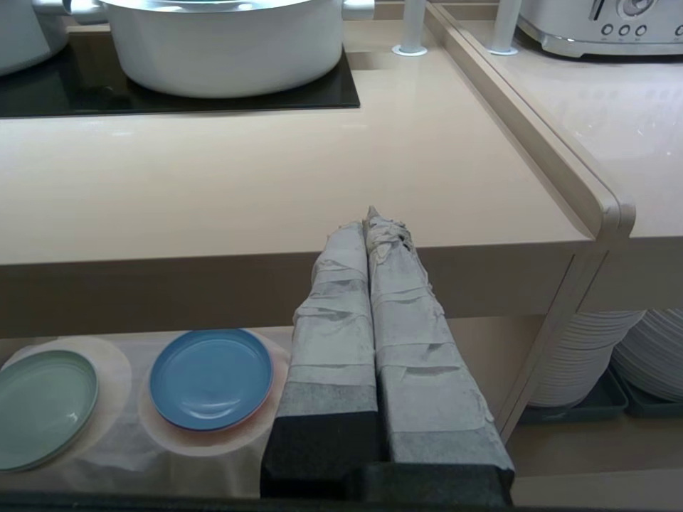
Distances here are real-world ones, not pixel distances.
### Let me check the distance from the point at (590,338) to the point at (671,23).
47.1 cm

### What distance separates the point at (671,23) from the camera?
67.1 cm

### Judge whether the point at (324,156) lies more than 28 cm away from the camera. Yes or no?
yes

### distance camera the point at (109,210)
39.2 cm

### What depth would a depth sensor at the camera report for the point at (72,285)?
35.5 cm

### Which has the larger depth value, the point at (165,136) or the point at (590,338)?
the point at (590,338)

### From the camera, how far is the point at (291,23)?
53.0 cm

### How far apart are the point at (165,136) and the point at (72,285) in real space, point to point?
21.2 cm

